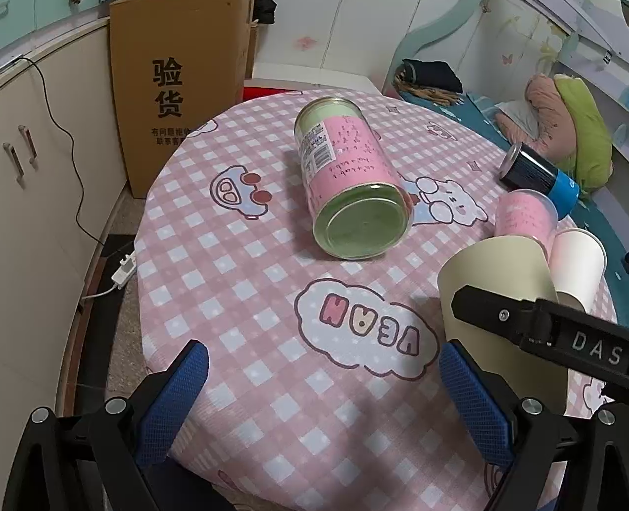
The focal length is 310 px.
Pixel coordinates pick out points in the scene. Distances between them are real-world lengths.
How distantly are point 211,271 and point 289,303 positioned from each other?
55 millimetres

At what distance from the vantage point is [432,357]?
17.8cm

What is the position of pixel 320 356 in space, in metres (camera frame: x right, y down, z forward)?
(0.003, 0.058, 0.168)

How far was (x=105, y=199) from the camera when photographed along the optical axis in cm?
91.8

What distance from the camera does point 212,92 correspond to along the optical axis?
0.851 meters

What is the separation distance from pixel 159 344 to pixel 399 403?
0.141 metres

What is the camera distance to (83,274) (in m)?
0.801

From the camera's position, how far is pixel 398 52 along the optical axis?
136.6cm

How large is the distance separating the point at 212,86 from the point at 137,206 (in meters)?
0.601

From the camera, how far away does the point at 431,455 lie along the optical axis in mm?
137

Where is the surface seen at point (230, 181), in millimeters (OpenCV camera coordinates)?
(-72, -62, 247)

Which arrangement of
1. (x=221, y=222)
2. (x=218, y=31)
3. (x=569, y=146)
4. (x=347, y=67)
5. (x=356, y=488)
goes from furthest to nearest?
(x=347, y=67)
(x=569, y=146)
(x=218, y=31)
(x=221, y=222)
(x=356, y=488)

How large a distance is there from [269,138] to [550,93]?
1623 millimetres

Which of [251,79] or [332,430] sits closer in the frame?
[332,430]

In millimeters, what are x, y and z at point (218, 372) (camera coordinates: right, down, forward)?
(-52, 62, 150)

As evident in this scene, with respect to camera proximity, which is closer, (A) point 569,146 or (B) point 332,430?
(B) point 332,430

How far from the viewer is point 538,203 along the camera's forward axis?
22.7 centimetres

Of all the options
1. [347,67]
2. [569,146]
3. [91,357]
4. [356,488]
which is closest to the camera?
[356,488]

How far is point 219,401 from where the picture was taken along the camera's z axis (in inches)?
5.50

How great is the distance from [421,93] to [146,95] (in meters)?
1.247

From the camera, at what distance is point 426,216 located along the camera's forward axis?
10.57 inches

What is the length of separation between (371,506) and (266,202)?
0.222 m

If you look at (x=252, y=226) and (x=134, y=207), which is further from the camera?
(x=134, y=207)
